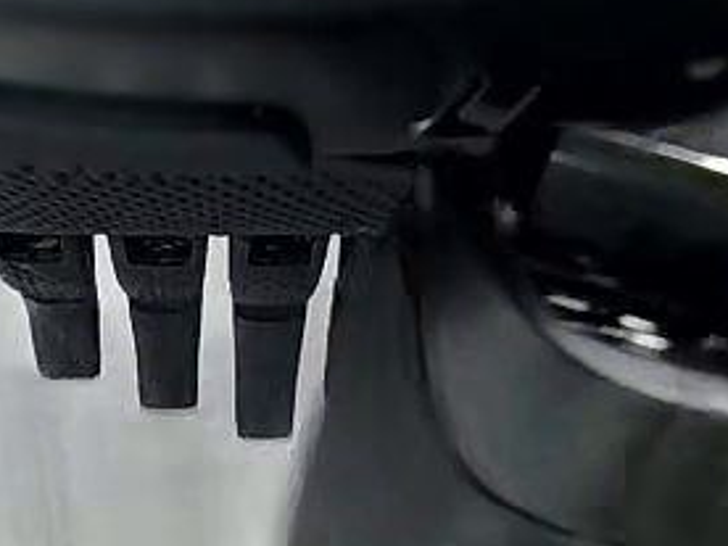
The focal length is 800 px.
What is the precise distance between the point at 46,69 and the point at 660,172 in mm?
41

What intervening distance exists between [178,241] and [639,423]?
66 millimetres

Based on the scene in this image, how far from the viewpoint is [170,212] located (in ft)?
0.255

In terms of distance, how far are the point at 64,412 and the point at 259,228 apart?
65.3 centimetres

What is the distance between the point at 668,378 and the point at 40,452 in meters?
0.688

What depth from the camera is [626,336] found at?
57 millimetres

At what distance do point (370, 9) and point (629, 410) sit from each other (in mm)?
30

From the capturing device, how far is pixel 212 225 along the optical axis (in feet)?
0.266

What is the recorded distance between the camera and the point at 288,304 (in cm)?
12.7

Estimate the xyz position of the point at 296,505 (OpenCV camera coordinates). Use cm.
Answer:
(-0.6, 2.3, 7.6)

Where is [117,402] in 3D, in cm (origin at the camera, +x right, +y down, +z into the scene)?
(-21.7, 11.3, 67.4)

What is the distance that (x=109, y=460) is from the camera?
0.657 m

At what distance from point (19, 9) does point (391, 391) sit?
0.038 m

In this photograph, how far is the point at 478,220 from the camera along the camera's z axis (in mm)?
60

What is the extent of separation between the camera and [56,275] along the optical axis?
0.398ft

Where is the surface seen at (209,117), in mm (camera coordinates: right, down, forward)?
(-11, -11, 57)

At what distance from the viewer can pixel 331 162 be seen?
63 mm

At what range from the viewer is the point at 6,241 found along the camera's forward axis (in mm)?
104
